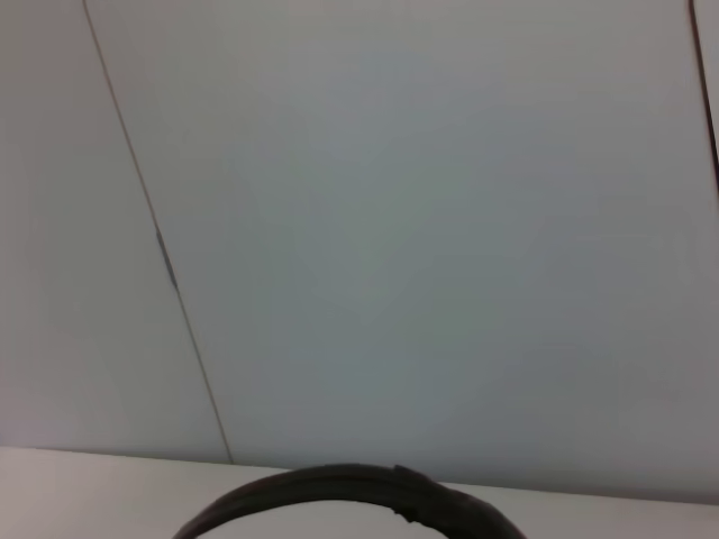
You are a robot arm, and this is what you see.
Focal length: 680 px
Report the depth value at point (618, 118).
~35.3cm.
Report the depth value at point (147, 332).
~58.8cm.
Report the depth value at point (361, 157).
~43.5cm.
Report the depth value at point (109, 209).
~56.5cm.
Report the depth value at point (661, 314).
~37.2cm.
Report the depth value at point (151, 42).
~49.1cm.
